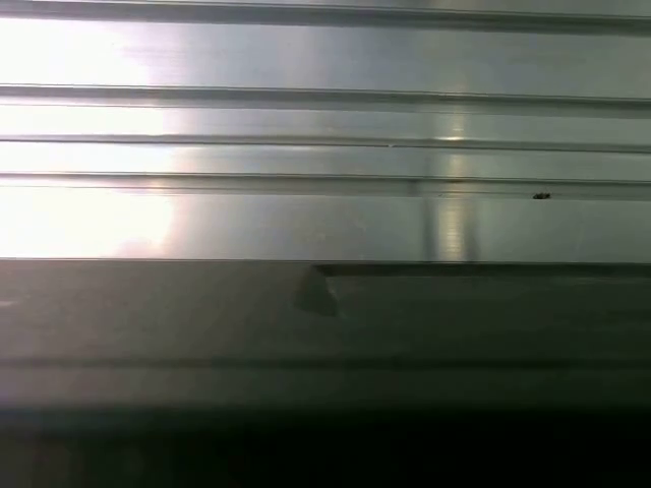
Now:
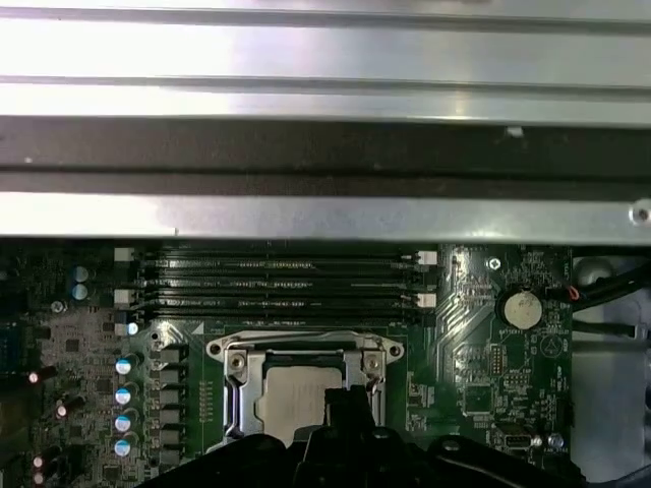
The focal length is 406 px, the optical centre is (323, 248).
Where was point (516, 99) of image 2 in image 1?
[559, 115]
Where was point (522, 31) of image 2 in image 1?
[568, 31]
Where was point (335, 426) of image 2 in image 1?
on the gripper
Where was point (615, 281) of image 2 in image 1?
out of view
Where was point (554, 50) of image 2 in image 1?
[608, 55]
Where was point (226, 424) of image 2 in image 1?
out of view
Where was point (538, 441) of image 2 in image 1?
out of view
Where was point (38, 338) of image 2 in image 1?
out of view
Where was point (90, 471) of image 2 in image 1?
out of view
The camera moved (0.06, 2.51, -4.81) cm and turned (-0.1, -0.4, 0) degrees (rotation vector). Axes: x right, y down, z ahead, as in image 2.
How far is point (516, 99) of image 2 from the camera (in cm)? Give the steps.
In image 1: (559, 115)
Lens distortion: small
Without the rotation = (559, 115) rotated by (0.1, 0.4, 0) degrees = (563, 114)
Parallax in x = 563 - 516 = 47 px
Pixels from centre = 563 - 323 = 240 px
Depth = (focal length * move right - pixels from centre * move ahead) / parallax = (406 * 0.06 - 240 * (-4.81)) / 47 = (24.36 - (-1154.4)) / 47 = 1178.76 / 47 = 25.1 cm
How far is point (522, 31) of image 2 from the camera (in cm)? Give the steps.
In image 1: (568, 31)
Lens distortion: small
Without the rotation = (568, 31) rotated by (0.1, 0.4, 0) degrees = (572, 29)
Parallax in x = 572 - 522 = 50 px
Pixels from centre = 572 - 323 = 249 px
Depth = (focal length * move right - pixels from centre * move ahead) / parallax = (406 * 0.06 - 249 * (-4.81)) / 50 = (24.36 - (-1197.69)) / 50 = 1222.05 / 50 = 24.4 cm
